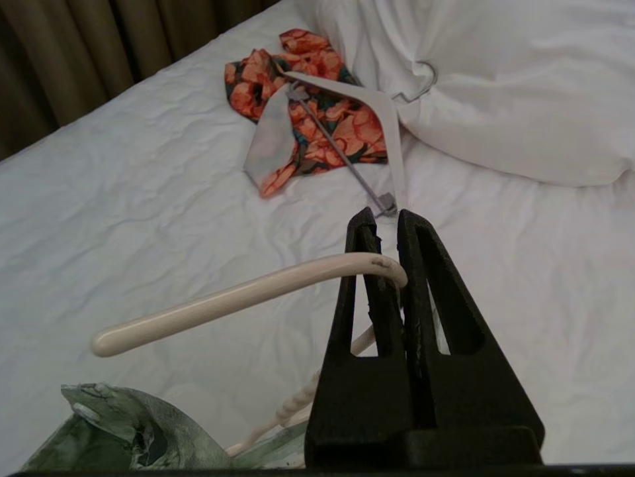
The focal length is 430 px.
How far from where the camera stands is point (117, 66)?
1539mm

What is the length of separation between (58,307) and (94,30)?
1.200 meters

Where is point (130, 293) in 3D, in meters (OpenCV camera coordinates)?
(-0.255, 0.076, 0.615)

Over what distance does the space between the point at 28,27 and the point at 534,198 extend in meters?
1.424

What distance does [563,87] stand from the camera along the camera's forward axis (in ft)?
2.084

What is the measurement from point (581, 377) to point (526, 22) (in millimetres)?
531

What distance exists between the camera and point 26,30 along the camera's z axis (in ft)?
4.247

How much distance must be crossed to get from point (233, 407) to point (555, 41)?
2.287 ft

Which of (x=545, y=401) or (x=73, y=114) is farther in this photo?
(x=73, y=114)

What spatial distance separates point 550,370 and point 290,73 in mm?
726

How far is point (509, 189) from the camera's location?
0.739 meters

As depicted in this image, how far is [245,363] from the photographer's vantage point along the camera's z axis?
0.552 metres

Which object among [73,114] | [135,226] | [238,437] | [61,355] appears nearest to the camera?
[238,437]

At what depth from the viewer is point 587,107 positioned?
635 millimetres

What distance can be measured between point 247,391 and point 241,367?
32mm

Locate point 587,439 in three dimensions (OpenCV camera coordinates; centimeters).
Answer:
(31.5, 23.5, 46.7)

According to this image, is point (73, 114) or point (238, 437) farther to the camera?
point (73, 114)

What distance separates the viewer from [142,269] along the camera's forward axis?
644 millimetres

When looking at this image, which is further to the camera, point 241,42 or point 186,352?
point 241,42

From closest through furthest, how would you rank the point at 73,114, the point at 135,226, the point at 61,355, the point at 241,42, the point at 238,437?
the point at 238,437 → the point at 61,355 → the point at 135,226 → the point at 241,42 → the point at 73,114

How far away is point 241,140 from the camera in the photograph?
0.827 meters

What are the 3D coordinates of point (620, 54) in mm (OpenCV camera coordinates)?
(466, -284, 613)

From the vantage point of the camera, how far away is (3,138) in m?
1.489
